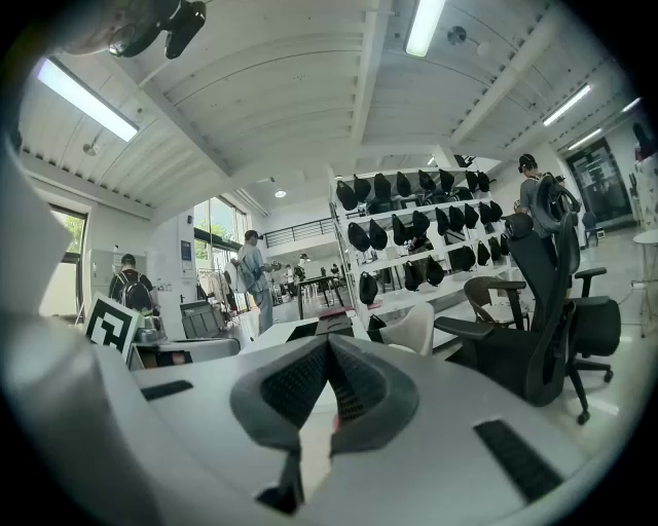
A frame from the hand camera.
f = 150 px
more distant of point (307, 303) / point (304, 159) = point (307, 303)
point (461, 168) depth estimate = 1.29 m
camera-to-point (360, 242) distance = 1.17 m
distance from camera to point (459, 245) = 1.23 m
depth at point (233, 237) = 4.88 m
